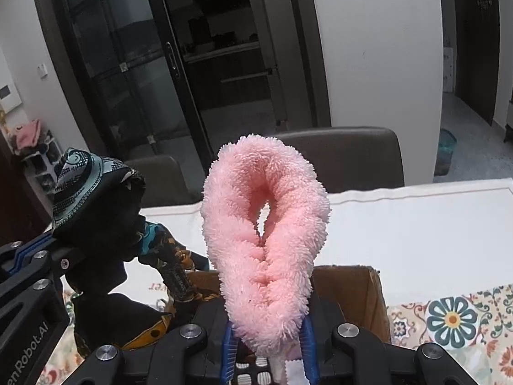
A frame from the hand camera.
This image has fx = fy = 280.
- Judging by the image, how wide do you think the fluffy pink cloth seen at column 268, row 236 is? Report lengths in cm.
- Looks like 3.9 cm.
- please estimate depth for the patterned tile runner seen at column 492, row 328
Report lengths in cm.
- About 30.5 cm from the camera.
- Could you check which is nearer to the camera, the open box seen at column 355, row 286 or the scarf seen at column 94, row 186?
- The scarf, it seems.
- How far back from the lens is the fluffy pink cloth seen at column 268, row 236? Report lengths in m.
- It's about 0.107 m away.
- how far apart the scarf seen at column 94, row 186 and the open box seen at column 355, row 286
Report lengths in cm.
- Approximately 29.1 cm.
